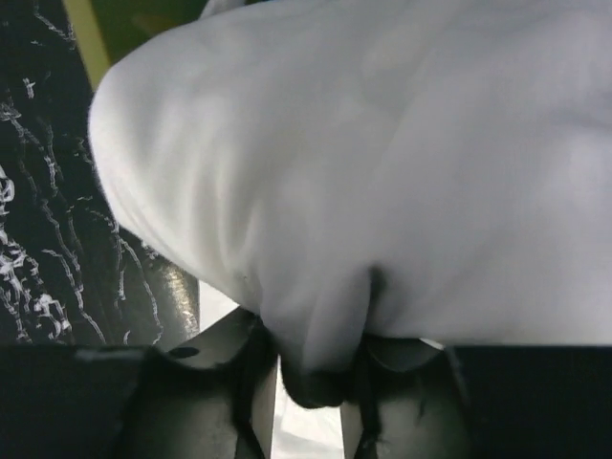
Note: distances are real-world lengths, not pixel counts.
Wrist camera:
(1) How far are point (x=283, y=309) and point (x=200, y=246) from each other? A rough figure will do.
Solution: 3 centimetres.
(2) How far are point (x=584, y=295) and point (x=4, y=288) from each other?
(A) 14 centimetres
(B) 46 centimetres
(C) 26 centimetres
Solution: (B) 46 centimetres
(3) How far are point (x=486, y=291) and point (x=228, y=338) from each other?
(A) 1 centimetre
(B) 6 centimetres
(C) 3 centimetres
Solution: (B) 6 centimetres
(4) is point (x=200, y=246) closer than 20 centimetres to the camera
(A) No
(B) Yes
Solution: (B) Yes
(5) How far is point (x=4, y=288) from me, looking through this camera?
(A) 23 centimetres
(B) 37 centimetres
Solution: (B) 37 centimetres
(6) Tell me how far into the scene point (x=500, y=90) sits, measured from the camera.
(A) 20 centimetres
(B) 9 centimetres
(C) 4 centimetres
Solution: (B) 9 centimetres
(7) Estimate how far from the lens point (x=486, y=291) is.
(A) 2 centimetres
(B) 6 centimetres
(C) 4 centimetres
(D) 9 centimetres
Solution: (D) 9 centimetres
